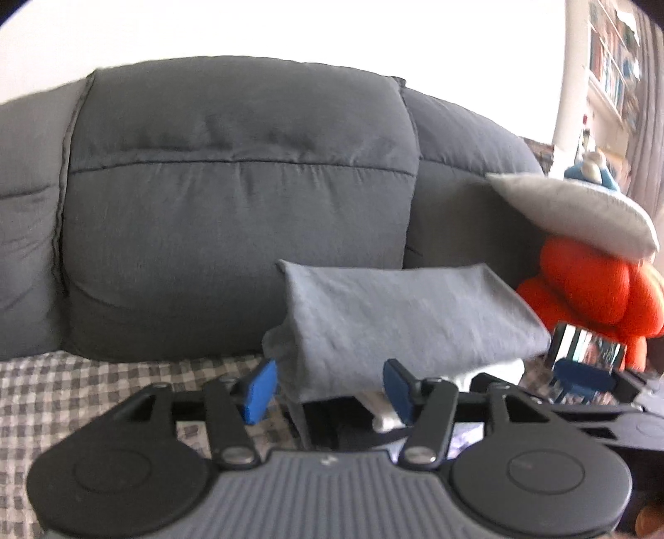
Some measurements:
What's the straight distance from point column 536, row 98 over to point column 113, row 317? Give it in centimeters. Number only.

143.2

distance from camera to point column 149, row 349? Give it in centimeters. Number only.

37.9

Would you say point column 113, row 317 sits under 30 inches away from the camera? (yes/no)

Yes

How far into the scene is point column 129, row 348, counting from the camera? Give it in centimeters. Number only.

36.8

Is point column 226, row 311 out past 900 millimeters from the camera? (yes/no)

No

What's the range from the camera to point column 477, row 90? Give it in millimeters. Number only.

723

